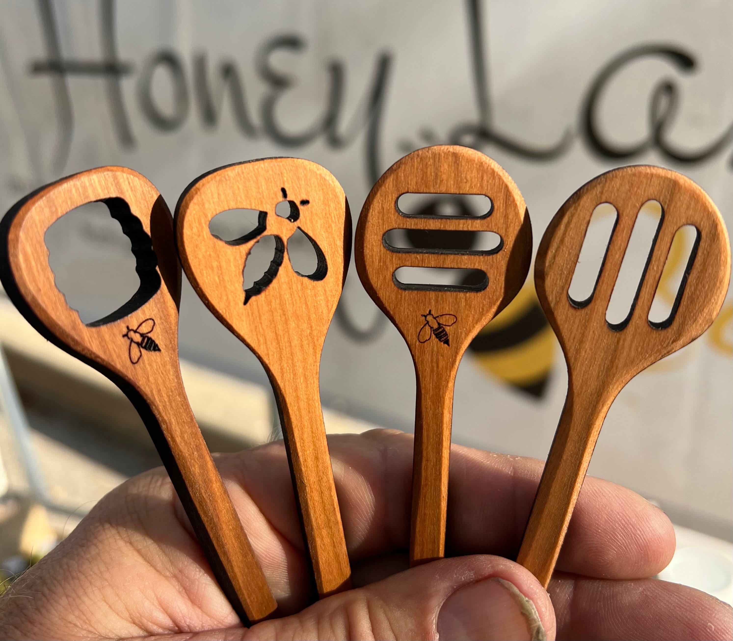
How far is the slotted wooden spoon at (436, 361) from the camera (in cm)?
8.0
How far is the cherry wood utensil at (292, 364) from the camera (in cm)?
8.0
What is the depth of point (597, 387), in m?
0.079
